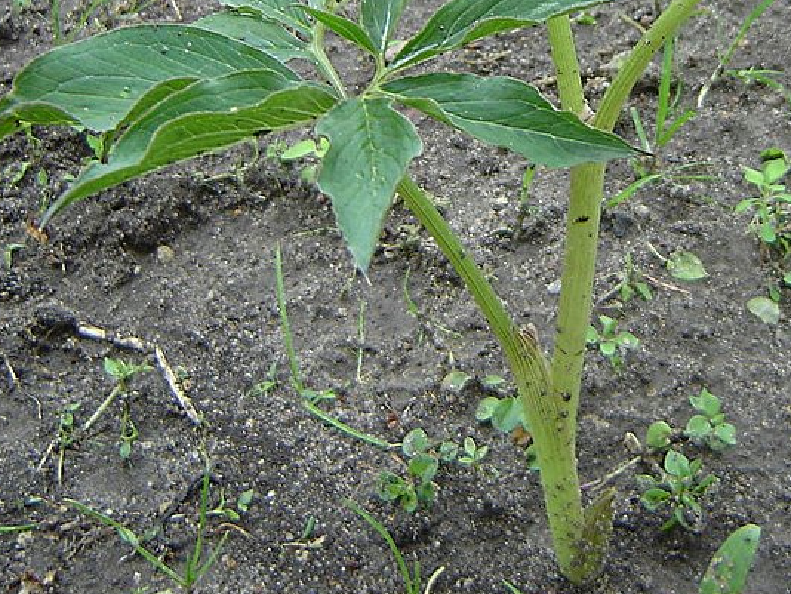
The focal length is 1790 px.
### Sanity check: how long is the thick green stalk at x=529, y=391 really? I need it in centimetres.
11.9 cm

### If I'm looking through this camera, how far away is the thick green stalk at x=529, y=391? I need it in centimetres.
48.8 cm

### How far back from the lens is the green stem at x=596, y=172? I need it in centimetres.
46.8 cm

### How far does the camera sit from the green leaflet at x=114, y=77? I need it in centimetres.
42.2 cm

